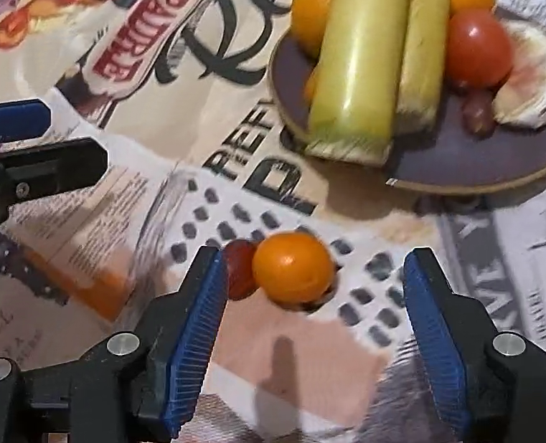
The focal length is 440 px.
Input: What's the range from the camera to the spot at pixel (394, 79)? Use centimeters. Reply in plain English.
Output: The depth of the spot at pixel (394, 79) is 18.2 centimeters.
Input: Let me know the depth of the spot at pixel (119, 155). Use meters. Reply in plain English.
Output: The spot at pixel (119, 155) appears at a camera distance of 0.272 meters.
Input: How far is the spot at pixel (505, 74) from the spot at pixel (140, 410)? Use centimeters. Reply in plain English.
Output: Going straight from the spot at pixel (505, 74) to the spot at pixel (140, 410) covers 24.4 centimeters.
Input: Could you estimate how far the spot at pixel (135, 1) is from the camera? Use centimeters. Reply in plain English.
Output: The spot at pixel (135, 1) lies at roughly 35.2 centimeters from the camera.
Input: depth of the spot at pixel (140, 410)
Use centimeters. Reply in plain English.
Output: The range from the camera to the spot at pixel (140, 410) is 6.9 centimeters.
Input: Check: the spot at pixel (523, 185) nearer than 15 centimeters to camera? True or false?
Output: false
